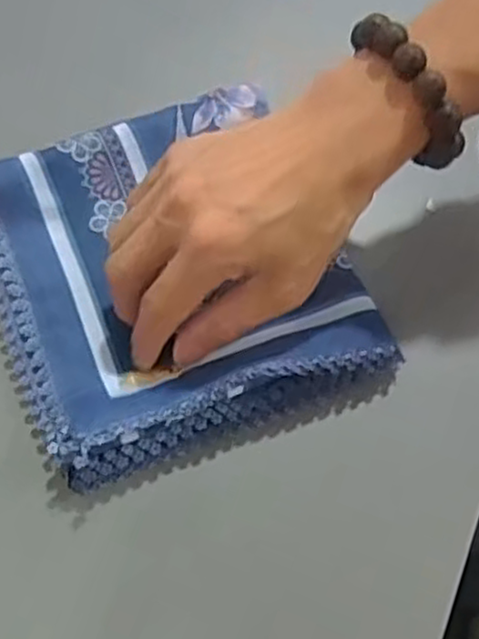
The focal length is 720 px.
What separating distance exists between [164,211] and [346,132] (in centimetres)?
8.5

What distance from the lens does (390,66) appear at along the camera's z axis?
32.0cm

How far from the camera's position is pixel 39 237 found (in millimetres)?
400

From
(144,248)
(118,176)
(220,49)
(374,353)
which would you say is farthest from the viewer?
(220,49)

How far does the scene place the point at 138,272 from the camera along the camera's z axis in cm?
33.6

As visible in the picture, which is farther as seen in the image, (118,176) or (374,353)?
(118,176)

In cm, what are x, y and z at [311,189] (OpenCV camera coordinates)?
(3.1, -5.6, 32.1)

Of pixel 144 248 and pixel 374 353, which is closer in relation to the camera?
pixel 144 248

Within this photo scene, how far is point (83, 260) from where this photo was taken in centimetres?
39.9

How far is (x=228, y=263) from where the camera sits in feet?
1.03

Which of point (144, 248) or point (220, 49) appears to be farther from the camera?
point (220, 49)

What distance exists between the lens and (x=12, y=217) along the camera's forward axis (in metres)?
0.40

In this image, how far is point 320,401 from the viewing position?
0.38 m

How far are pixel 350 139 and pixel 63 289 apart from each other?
0.17 m

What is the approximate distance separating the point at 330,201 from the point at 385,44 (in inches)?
2.76

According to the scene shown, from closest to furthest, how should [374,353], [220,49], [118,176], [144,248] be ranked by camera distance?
[144,248], [374,353], [118,176], [220,49]

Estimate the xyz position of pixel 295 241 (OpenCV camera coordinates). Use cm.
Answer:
(2.4, -3.4, 32.7)

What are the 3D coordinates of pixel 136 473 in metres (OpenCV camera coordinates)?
(-0.053, 0.079, 0.361)

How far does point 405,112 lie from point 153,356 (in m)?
0.16

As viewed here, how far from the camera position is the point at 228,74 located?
53.5 centimetres

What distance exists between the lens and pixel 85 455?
13.04 inches

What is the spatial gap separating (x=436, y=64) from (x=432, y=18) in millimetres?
31

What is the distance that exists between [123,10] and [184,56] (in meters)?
0.05
